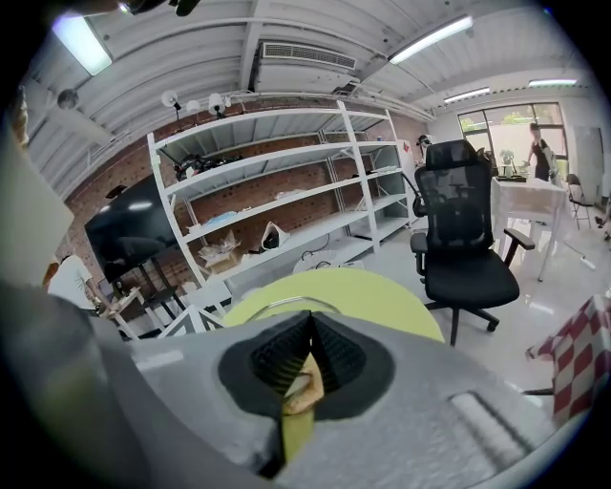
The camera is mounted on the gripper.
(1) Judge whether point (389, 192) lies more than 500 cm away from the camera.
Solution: no
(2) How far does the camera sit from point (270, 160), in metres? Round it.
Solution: 1.28 m
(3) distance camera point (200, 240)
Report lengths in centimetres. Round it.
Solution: 152 cm
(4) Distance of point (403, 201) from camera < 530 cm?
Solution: yes
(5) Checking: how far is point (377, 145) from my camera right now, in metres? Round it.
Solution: 1.71 m
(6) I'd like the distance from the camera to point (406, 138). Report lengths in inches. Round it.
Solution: 115 in
